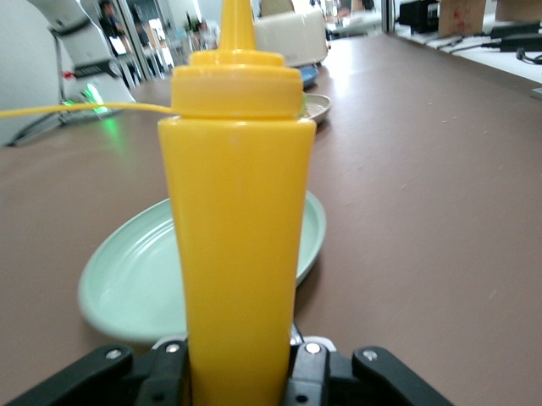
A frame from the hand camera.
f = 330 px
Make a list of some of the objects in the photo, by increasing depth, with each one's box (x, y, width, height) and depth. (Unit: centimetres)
- light green plate: [79, 192, 247, 151]; 25.7 cm
- black electronic device: [483, 33, 59, 19]; 73.6 cm
- blue bowl: [300, 67, 18, 22]; 81.8 cm
- white toaster: [255, 10, 73, 57]; 102.1 cm

